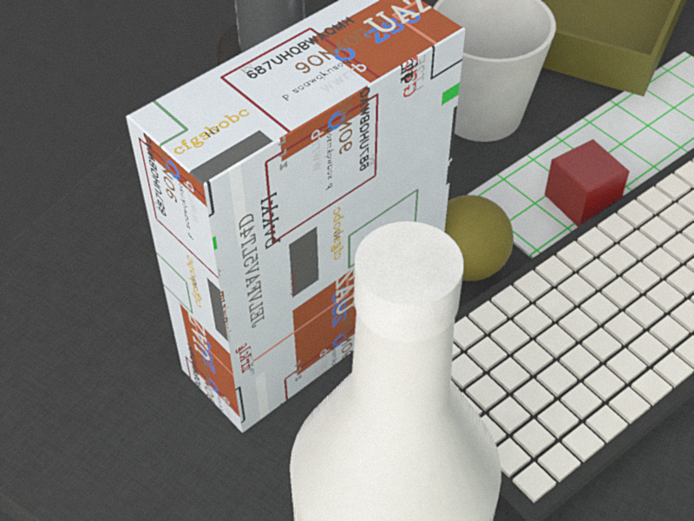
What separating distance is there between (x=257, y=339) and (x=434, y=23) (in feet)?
0.604

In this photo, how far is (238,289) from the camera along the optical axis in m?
0.506

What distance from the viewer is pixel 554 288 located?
643 millimetres

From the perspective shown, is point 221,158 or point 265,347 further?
point 265,347

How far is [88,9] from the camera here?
184.1 cm

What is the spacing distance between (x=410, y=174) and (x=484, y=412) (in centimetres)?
14.2

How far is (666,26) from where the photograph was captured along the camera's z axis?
77.4 centimetres

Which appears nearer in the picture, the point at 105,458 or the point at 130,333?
the point at 105,458

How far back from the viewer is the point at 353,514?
346 millimetres

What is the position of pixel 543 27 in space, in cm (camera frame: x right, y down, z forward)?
(13.5, -16.0, 71.8)

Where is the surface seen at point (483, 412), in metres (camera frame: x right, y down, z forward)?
(0.077, 0.085, 0.587)

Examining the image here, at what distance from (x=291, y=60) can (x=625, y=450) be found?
0.279 m

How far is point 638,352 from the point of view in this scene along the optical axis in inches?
23.98

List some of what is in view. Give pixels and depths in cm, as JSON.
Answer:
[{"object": "box", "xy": [294, 188], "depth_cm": 48.8}, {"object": "cup", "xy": [498, 81], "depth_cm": 69.4}]

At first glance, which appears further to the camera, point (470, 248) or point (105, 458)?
point (470, 248)

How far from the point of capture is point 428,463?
1.097ft

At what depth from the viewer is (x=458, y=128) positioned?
0.748 m

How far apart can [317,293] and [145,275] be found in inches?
6.27
